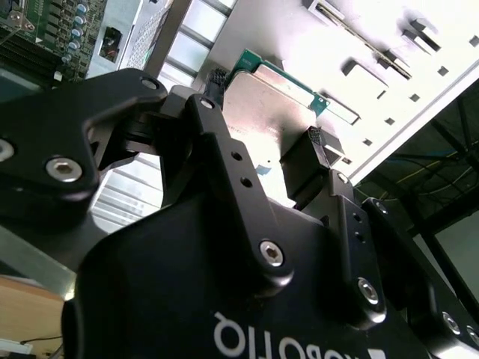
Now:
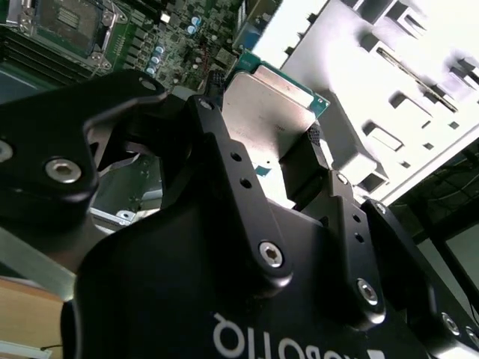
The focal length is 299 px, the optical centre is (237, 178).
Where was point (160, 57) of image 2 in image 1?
[85, 17]
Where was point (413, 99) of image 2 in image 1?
[366, 66]
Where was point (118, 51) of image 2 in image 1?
[40, 11]
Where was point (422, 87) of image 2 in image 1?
[374, 53]
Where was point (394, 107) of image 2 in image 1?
[345, 74]
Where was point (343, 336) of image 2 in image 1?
on the gripper
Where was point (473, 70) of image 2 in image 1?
[424, 30]
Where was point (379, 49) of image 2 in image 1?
[318, 6]
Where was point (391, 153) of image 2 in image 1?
[349, 129]
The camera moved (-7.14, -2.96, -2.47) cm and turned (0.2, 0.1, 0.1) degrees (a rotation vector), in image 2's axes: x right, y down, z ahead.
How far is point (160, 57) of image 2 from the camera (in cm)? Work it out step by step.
In image 1: (85, 17)
Lens distortion: small
With the camera's turn undone = (85, 17) rotated by (-0.2, -0.1, -0.1) degrees = (84, 18)
Disparity in x = 84 - 160 = -76 px
Pixels from centre = 84 - 237 = -153 px
Depth = (focal length × move right - pixels from centre × move ahead) / disparity = (299 × (-7.14) - (-153) × (-2.47)) / (-76) = (-2134.86 - 377.91) / (-76) = -2512.77 / (-76) = 33.1 cm
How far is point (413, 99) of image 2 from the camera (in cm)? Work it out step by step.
In image 1: (366, 66)
Lens distortion: small
With the camera's turn undone = (366, 66) rotated by (-0.2, -0.1, -0.1) degrees = (365, 67)
Disparity in x = 365 - 413 = -48 px
Pixels from centre = 365 - 237 = 128 px
Depth = (focal length × move right - pixels from centre × move ahead) / disparity = (299 × (-7.14) - 128 × (-2.47)) / (-48) = (-2134.86 - (-316.16)) / (-48) = -1818.7 / (-48) = 37.9 cm
